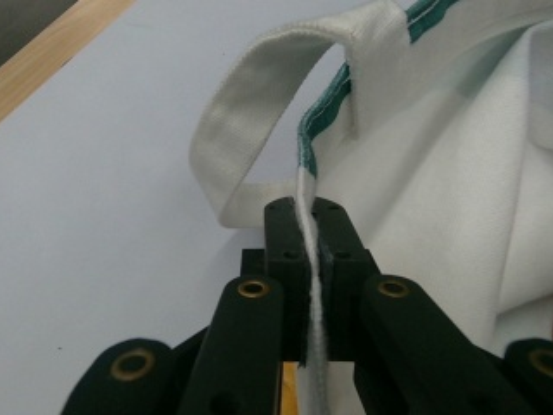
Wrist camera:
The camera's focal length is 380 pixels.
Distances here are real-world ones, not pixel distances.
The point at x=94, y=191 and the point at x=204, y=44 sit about 5.2 inches from each other.
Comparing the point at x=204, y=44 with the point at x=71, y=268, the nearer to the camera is the point at x=71, y=268.
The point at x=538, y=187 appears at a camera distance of 6.5 inches.
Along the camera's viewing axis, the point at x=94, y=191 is 9.1 inches out.
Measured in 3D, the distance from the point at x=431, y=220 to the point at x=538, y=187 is 2.0 inches.
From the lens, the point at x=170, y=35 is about 11.1 inches away.
